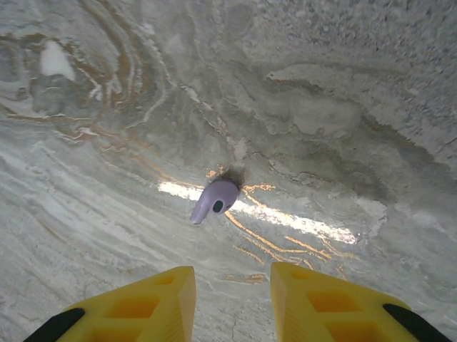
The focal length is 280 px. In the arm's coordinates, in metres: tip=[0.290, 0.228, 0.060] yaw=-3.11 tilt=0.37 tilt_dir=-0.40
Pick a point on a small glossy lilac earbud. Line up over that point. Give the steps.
Small glossy lilac earbud: at (218, 197)
Where the gripper would land: (262, 218)
Gap right in the image ≈ -0.017 m
Gap up in the image ≈ 0.015 m
Image right, in the arm's axes = (cos(yaw), sin(yaw)) = (cos(-3.11), sin(-3.11)) = (-1.000, -0.032)
Image up, in the arm's axes = (-sin(yaw), cos(yaw)) = (0.032, -1.000)
Move = gap right × image right + gap up × image up = -0.017 × (-1.000, -0.032) + 0.015 × (0.032, -1.000) = (0.017, -0.014) m
New position = tip + move = (0.290, 0.228) + (0.017, -0.014) = (0.307, 0.214) m
Distance to move = √(0.017² + (-0.014)²) = 0.022 m
Lined up to begin with (within 0.02 m)? 0.022 ≥ 0.02, so no
